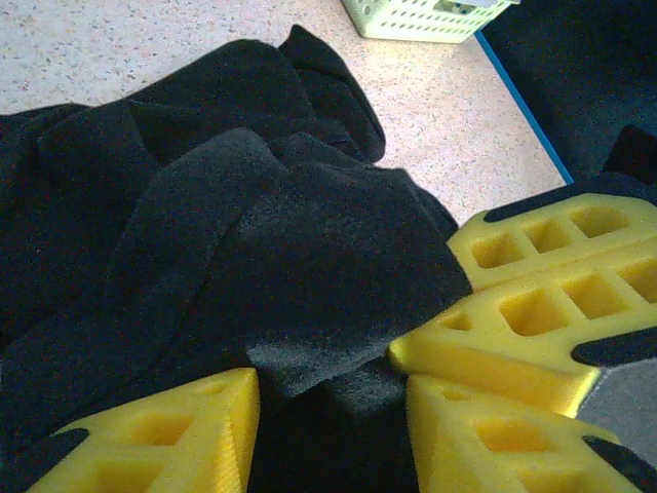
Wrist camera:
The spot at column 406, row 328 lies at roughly 3.4 in from the camera.
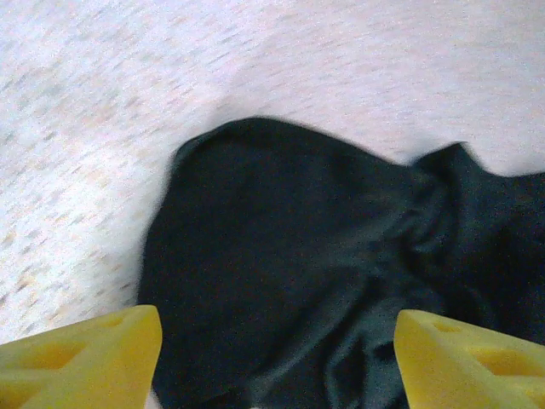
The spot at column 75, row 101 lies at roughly 7.0 in from the camera.
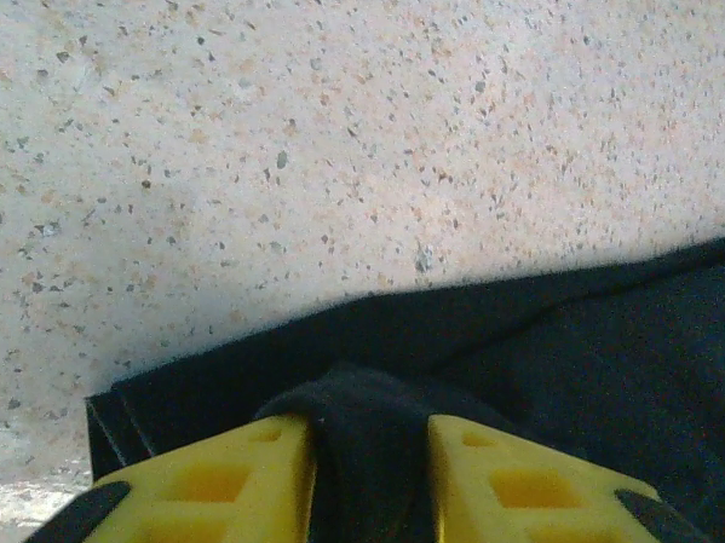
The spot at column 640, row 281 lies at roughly 8.9 in from the camera.
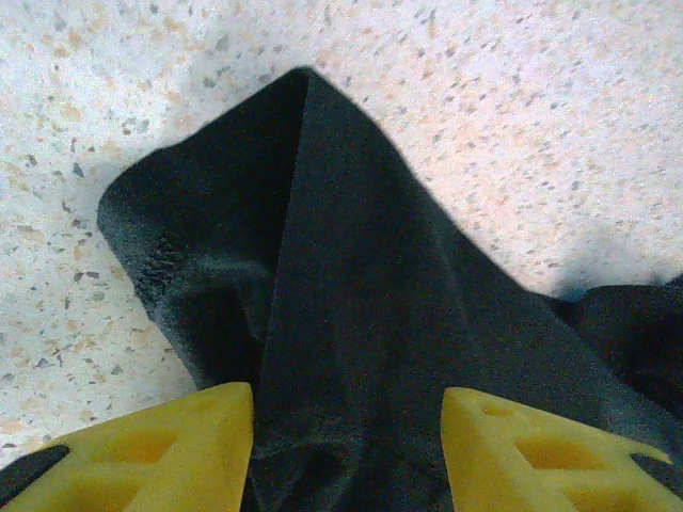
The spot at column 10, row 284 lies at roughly 3.8 in from the camera.
